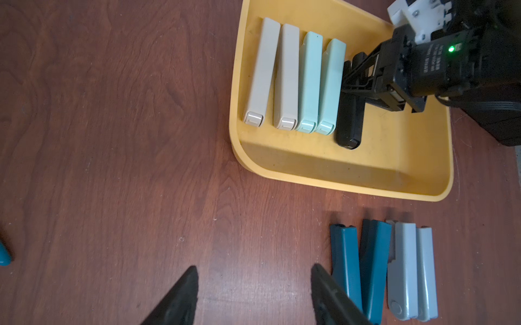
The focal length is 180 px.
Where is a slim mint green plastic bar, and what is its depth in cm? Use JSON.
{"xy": [333, 55], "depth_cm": 28.3}
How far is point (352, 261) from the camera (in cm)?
25.6
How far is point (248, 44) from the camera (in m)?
0.28
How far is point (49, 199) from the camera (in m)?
0.19
